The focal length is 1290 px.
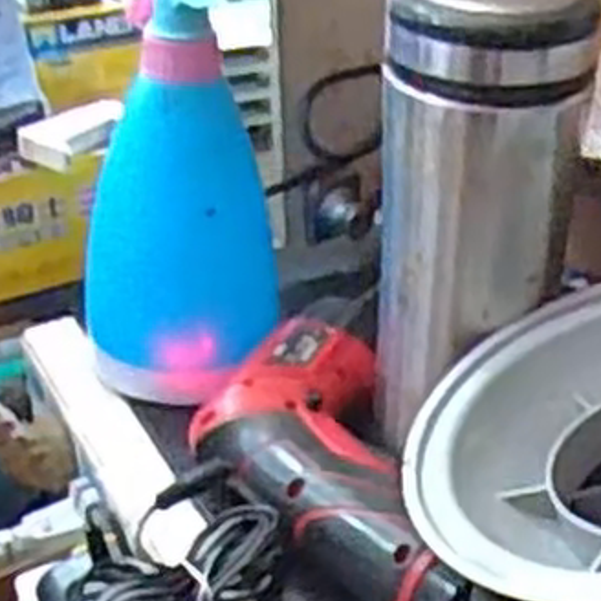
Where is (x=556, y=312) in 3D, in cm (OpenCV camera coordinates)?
(8.7, 0.4, 43.8)

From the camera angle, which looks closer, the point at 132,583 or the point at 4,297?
the point at 132,583

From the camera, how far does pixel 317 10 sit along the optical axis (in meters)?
0.603

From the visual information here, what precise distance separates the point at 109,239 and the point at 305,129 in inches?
4.91

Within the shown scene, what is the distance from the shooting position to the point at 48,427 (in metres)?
0.580

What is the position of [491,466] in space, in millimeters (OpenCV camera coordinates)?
(64, 55, 424)

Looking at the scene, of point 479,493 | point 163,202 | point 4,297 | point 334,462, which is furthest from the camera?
point 4,297

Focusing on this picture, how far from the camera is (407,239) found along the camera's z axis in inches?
18.18

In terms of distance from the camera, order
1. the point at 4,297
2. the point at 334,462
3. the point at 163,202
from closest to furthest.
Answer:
the point at 334,462 < the point at 163,202 < the point at 4,297

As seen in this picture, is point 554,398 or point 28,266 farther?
point 28,266

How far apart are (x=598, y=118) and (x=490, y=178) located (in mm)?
130

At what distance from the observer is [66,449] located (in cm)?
57.9

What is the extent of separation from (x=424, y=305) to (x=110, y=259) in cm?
15.1

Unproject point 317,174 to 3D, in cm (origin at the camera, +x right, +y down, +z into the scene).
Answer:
(0.9, -6.1, 63.8)

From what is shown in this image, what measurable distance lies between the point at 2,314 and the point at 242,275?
6.58 inches

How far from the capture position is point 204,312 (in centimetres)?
54.6

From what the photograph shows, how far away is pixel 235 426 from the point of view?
0.490m

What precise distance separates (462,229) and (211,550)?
0.463 ft

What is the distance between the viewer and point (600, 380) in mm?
439

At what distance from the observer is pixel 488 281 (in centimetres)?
46.0

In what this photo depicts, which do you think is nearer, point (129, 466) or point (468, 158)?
point (468, 158)

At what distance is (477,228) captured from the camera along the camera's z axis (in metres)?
0.453

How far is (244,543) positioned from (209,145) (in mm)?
170
